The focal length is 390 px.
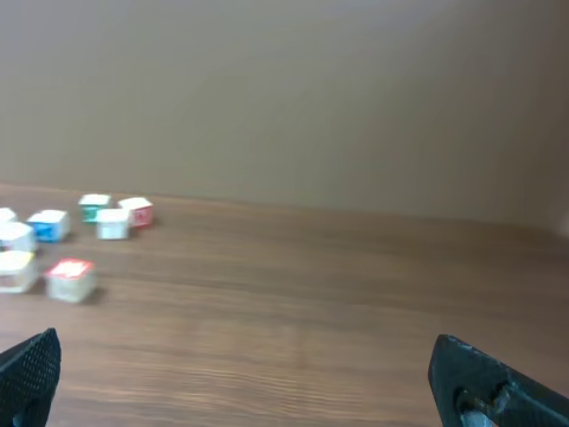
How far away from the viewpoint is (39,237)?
0.446m

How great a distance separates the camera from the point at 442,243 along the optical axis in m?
0.596

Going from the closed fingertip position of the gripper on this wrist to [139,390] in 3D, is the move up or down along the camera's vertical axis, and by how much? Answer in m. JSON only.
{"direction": "down", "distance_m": 0.104}

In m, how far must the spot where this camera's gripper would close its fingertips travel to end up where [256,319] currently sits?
0.300

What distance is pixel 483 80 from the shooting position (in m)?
0.576

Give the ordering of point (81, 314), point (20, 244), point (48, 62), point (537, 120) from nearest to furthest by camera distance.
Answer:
point (81, 314), point (20, 244), point (48, 62), point (537, 120)

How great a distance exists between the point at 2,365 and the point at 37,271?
39.9cm

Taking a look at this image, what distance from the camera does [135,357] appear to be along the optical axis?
318 mm

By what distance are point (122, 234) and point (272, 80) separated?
0.300 meters

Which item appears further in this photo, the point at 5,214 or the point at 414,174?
the point at 414,174

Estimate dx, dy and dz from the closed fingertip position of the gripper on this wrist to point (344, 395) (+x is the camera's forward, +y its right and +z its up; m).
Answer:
(0.225, 0.058, -0.114)

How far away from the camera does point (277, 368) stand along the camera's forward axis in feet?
1.094

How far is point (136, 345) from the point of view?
0.329 m

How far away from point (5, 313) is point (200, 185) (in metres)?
0.339

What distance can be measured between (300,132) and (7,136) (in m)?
0.456

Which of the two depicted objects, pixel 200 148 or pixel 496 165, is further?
pixel 496 165

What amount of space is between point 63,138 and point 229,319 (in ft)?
1.340

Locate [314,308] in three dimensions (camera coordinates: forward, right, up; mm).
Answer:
(413, 31, -101)

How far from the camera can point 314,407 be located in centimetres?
30.4

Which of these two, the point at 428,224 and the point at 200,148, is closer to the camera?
the point at 200,148

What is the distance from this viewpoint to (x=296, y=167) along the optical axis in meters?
0.616

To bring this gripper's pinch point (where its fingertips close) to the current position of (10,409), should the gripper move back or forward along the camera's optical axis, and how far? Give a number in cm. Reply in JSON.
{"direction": "back", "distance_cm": 2.3}

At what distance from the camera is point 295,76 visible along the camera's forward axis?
0.553 metres

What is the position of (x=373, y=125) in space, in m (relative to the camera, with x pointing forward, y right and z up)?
(0.594, 0.133, 0.133)

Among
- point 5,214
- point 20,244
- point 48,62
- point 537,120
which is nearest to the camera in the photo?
point 20,244

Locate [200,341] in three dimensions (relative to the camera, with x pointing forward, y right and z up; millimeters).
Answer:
(347, -77, -117)

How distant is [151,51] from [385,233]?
1.424 ft
